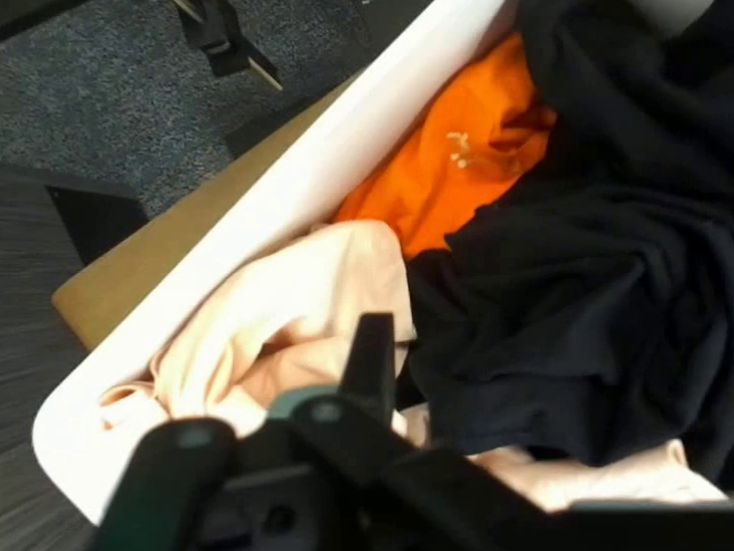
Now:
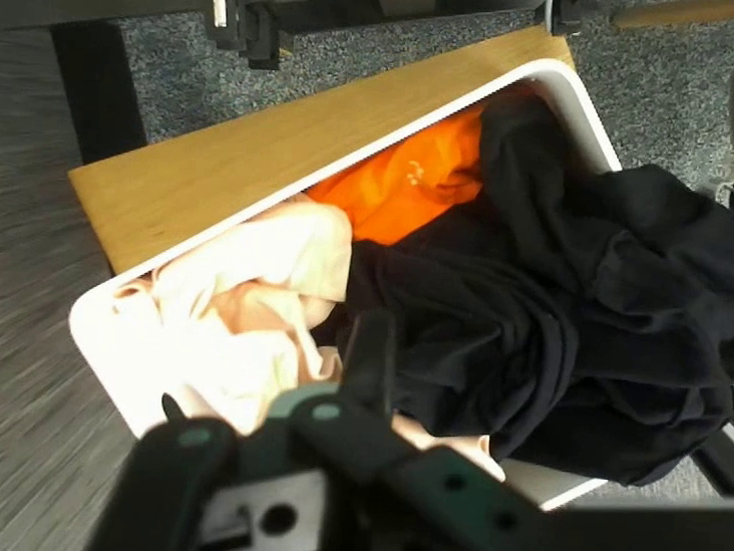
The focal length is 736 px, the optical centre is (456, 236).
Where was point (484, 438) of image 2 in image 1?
[675, 444]
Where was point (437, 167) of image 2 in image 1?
[483, 119]
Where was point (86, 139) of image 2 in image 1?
hidden
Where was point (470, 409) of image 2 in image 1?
[638, 401]
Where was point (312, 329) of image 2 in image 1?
hidden
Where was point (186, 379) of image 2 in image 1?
hidden
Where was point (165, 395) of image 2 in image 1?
hidden
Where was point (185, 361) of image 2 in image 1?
hidden
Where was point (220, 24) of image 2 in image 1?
out of view
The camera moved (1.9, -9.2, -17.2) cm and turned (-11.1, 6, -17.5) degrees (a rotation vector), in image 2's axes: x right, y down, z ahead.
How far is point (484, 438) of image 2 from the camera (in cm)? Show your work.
In image 1: (675, 444)
Lens distortion: small
Without the rotation = (675, 444) rotated by (11.1, -6, 17.5) degrees = (540, 336)
Parallax in y = 336 - 438 = -102 px
Pixels from centre = 336 - 236 = 100 px
Depth = (focal length × move down - pixels from centre × move ahead) / parallax = (736 × (-9.2) - 100 × (-17.2)) / (-102) = (-6771.2 - (-1720)) / (-102) = -5051.2 / (-102) = 49.5 cm
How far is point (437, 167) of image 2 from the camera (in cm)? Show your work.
In image 1: (483, 119)
Lens distortion: small
Without the rotation = (483, 119) rotated by (11.1, -6, 17.5) degrees = (464, -29)
Parallax in y = -29 - 167 = -196 px
Pixels from centre = -29 - 236 = -265 px
Depth = (focal length × move down - pixels from centre × move ahead) / parallax = (736 × (-9.2) - (-265) × (-17.2)) / (-196) = (-6771.2 - 4558) / (-196) = -11329.2 / (-196) = 57.8 cm
